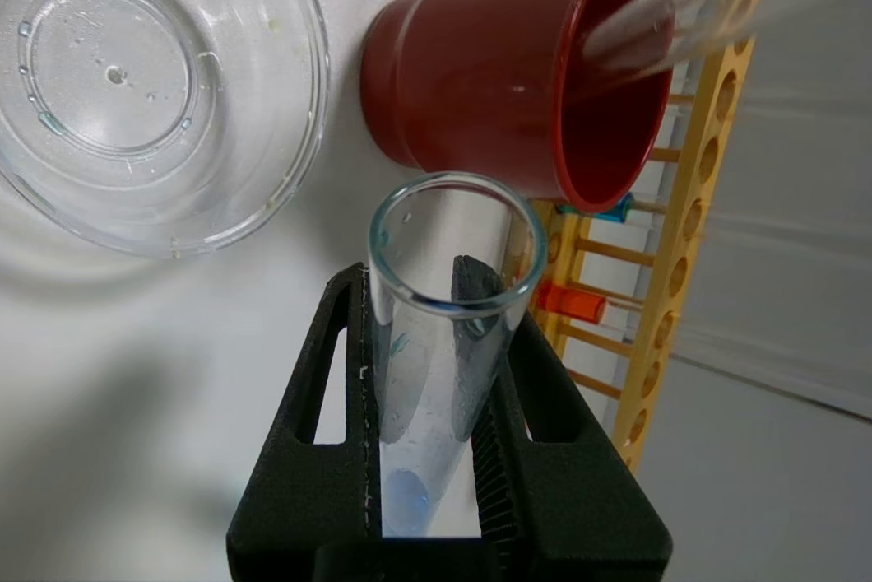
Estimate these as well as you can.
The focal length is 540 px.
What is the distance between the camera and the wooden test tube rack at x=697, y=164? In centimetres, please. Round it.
25 cm

